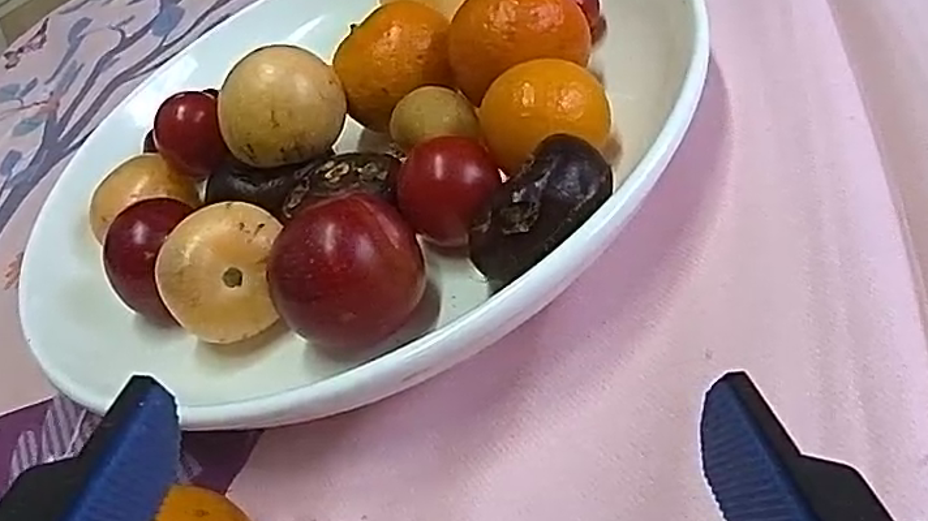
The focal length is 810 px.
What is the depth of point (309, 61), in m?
0.249
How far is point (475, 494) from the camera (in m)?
0.175
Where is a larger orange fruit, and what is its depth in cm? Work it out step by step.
Pixel: (514, 22)
Endpoints: (449, 57), (578, 6)
Apparent size = √((578 − 449)² + (57 − 6)²) = 139 px
Actual size ≈ 4.3 cm
Distance from the camera = focal length × actual size ÷ apparent size = 810 × 4.3 ÷ 139 = 25.1 cm
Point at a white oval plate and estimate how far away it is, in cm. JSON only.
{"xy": [86, 340], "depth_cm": 24.4}
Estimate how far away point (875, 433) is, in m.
0.140
